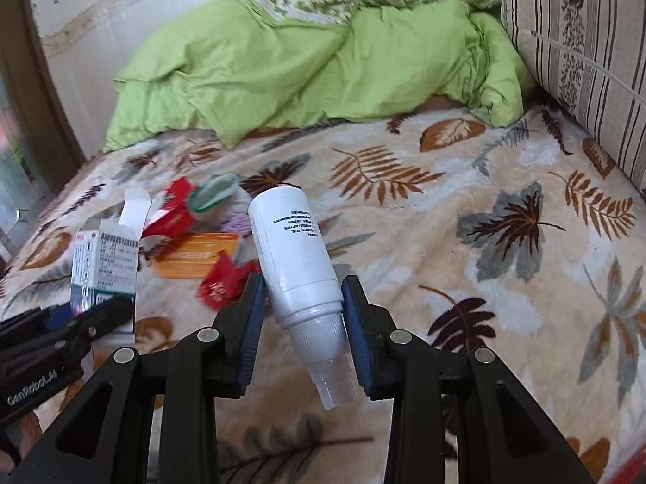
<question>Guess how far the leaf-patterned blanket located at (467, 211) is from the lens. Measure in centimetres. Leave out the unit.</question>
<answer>28.0</answer>
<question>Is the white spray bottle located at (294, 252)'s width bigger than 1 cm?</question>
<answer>Yes</answer>
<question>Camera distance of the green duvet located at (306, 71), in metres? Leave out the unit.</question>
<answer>0.522</answer>
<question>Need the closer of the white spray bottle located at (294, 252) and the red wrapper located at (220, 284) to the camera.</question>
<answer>white spray bottle</answer>
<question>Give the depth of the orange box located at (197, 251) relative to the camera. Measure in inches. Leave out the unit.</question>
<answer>11.4</answer>
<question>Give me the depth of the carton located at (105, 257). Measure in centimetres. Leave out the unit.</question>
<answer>15.2</answer>
